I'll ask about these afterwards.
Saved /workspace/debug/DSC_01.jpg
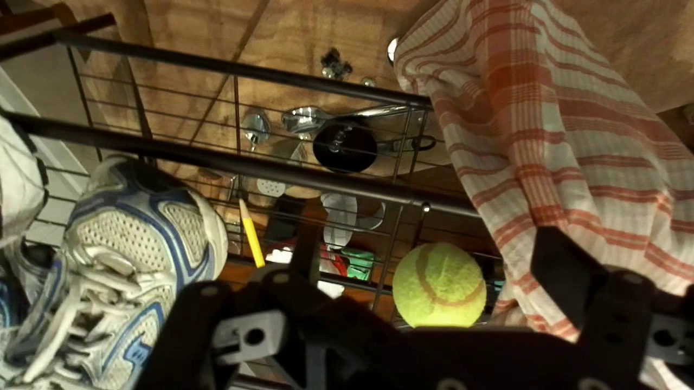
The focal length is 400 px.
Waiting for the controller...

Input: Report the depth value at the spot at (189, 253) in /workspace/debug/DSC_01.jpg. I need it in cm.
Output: 28.5 cm
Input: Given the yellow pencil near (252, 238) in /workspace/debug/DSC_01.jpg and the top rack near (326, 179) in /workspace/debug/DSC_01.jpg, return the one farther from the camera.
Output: the yellow pencil
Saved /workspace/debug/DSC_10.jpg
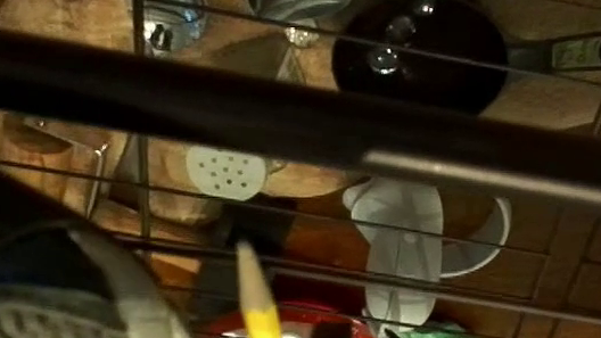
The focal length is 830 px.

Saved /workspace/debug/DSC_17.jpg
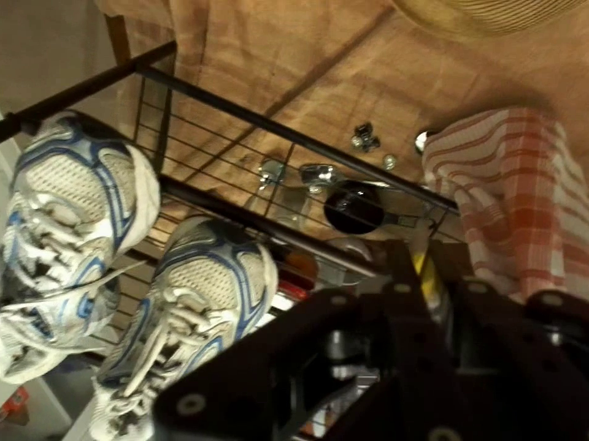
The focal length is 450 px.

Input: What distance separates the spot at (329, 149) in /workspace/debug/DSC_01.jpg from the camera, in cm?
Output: 58.7 cm
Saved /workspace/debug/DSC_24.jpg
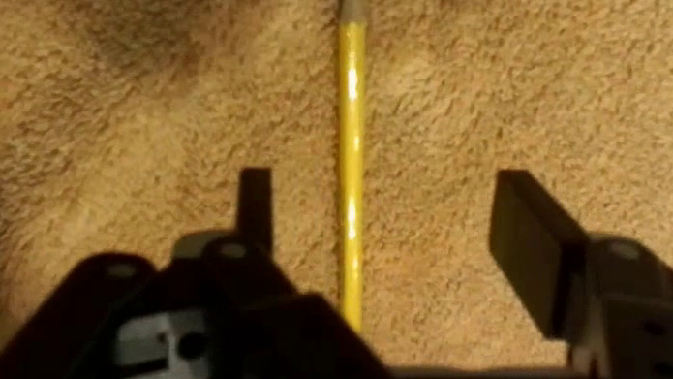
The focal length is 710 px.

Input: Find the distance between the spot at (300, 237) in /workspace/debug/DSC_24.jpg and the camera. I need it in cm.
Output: 23.3 cm
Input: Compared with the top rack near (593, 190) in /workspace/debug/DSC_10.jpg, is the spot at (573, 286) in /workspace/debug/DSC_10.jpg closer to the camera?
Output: no
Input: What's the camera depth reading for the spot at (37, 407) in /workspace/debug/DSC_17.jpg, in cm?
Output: 203.9 cm
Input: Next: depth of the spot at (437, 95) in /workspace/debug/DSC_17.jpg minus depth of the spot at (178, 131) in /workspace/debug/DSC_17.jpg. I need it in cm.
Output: -11.4 cm
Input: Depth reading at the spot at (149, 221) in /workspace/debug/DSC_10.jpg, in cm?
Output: 53.2 cm
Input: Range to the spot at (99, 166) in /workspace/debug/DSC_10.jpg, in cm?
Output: 54.5 cm
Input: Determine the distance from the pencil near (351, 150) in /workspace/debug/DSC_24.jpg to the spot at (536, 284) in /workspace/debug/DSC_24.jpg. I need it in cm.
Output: 8.3 cm
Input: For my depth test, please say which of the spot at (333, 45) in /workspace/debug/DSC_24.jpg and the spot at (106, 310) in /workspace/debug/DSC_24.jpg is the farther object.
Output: the spot at (333, 45) in /workspace/debug/DSC_24.jpg
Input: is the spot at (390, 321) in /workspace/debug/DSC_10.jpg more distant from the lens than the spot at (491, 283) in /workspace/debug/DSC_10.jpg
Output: no
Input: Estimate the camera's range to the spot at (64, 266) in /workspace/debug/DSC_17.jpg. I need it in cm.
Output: 36.3 cm
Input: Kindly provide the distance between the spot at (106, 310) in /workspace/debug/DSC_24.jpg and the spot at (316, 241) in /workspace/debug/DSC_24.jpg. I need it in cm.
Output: 13.5 cm
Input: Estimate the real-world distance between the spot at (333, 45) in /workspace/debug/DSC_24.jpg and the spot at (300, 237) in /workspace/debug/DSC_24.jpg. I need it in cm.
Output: 6.5 cm
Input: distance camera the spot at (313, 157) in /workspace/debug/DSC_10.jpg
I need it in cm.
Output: 15.5 cm
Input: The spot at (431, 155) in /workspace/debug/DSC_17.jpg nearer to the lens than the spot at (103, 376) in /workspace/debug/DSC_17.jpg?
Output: no
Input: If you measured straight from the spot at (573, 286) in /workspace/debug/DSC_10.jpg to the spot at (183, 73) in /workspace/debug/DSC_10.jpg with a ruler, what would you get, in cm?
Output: 45.5 cm
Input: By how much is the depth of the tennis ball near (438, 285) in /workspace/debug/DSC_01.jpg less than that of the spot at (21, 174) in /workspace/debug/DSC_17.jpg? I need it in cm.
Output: 9.0 cm
